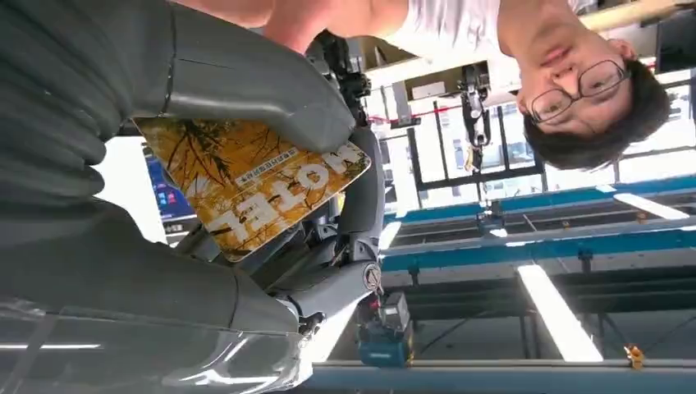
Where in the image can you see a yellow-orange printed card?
(255,187)

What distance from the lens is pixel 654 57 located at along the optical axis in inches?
88.01
